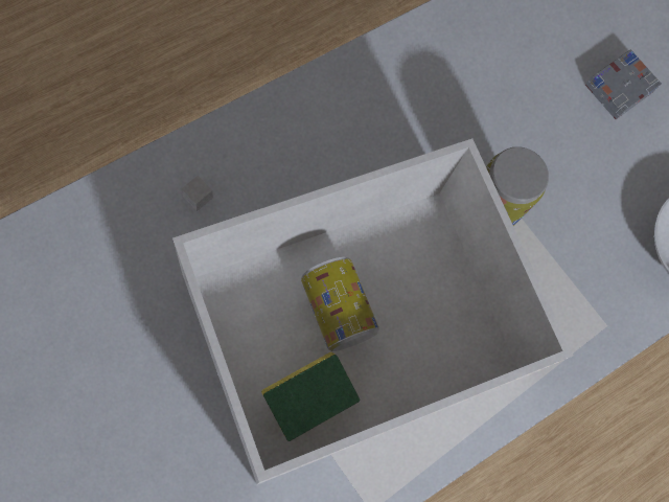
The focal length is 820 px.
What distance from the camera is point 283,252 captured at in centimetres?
115.8

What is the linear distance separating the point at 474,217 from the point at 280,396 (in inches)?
13.89

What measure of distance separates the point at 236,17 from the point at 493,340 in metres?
1.375

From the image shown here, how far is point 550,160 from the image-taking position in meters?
1.248

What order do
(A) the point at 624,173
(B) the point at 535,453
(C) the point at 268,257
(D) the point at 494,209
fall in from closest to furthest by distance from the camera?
(D) the point at 494,209
(C) the point at 268,257
(A) the point at 624,173
(B) the point at 535,453

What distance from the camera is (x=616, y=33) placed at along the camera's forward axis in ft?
4.351

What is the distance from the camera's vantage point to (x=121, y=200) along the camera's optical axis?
1159mm

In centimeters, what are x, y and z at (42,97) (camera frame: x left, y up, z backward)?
(73.9, 38.7, -207.2)

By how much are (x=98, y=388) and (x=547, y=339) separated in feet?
1.912

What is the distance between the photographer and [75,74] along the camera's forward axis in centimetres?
210.0

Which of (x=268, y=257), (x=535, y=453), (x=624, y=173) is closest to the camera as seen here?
(x=268, y=257)

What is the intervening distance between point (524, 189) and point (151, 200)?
0.517 metres

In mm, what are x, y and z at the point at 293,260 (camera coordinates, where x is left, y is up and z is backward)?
(58, -14, -1155)

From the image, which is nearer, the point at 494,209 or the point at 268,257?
the point at 494,209

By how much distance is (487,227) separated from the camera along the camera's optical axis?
1.078 m

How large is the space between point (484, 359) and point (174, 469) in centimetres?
44.5

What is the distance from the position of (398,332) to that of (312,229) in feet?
0.613

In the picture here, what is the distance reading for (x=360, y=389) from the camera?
1113mm

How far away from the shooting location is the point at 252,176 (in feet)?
3.904

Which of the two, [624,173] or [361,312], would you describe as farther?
[624,173]

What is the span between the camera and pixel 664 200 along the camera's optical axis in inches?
49.16

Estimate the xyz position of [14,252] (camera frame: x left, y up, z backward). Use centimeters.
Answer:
(43.8, -0.2, -112.2)
